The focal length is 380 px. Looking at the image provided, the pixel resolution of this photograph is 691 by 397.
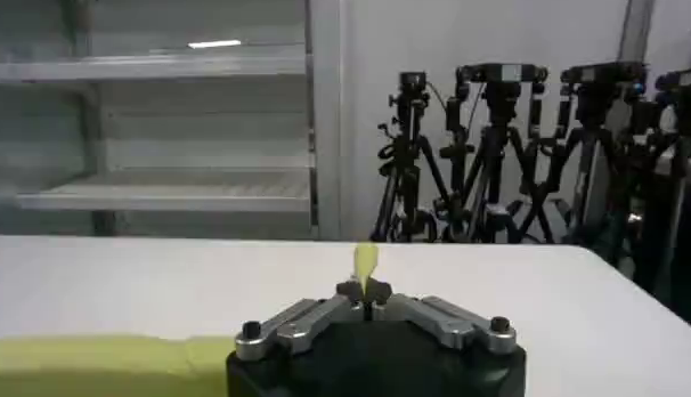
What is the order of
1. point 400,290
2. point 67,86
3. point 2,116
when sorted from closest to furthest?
point 400,290
point 2,116
point 67,86

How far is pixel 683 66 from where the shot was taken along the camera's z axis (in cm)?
138.5

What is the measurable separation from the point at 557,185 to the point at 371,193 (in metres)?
0.69

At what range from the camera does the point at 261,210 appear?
40.77 inches

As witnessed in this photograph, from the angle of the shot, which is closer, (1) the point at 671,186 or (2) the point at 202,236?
(1) the point at 671,186

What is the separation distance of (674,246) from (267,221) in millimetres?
1265

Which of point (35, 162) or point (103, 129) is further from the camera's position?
point (103, 129)

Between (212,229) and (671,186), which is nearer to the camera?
(671,186)

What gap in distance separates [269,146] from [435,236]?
2.260ft

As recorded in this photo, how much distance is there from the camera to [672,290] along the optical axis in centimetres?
107.3

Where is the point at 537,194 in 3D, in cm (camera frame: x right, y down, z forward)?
(64.0, -1.3, 123.8)

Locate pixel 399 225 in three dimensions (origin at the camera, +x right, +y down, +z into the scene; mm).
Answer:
(157, 77, 1087)

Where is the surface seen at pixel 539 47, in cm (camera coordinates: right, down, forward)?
(74.4, -57.7, 143.1)

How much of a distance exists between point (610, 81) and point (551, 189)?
37.9 centimetres

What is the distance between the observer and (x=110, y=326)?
1.239 feet

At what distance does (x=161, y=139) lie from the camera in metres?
1.44

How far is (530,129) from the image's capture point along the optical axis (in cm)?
118.2

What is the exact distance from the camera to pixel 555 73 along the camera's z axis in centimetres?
145.0

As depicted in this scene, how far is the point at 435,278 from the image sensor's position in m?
0.46

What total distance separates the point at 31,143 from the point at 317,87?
0.97m

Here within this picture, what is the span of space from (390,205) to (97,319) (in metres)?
0.83

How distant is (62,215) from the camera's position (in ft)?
4.28

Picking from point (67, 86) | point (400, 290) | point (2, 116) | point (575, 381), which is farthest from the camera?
point (67, 86)
